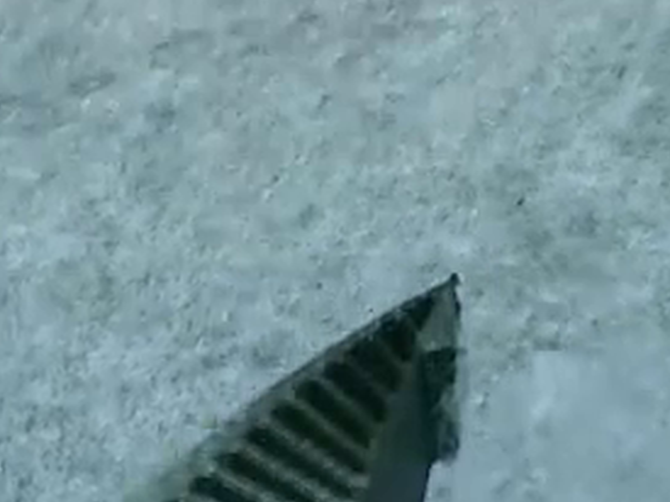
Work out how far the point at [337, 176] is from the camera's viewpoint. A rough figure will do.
About 9 in.

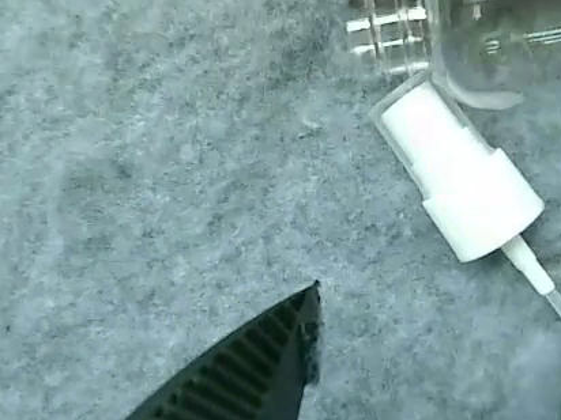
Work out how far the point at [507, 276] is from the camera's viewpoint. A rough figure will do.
About 6 in.

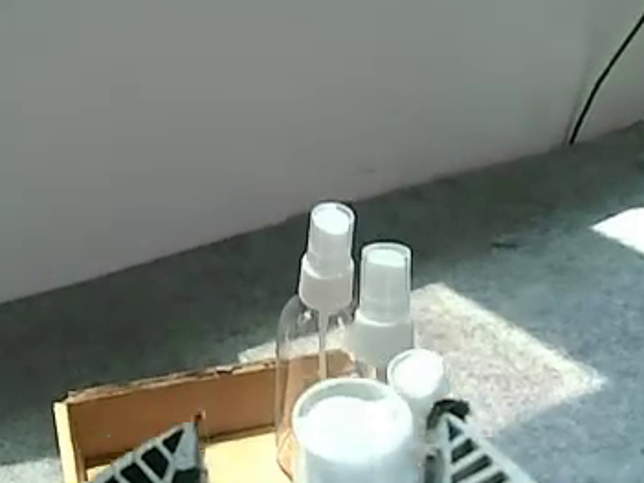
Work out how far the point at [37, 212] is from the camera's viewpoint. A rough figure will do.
About 19 in.

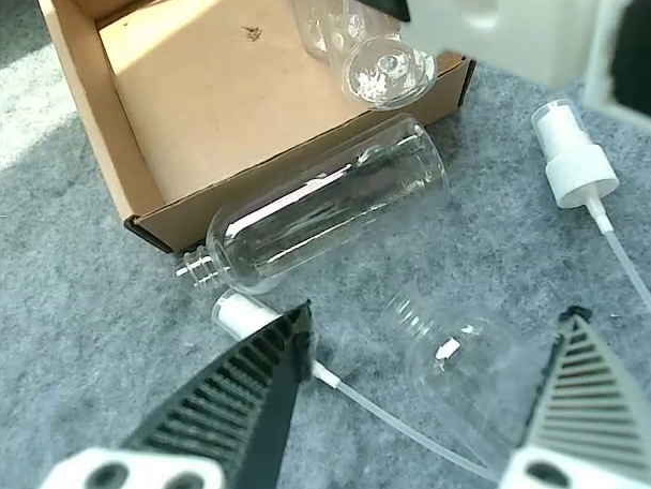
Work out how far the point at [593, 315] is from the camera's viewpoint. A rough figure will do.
About 7 in.

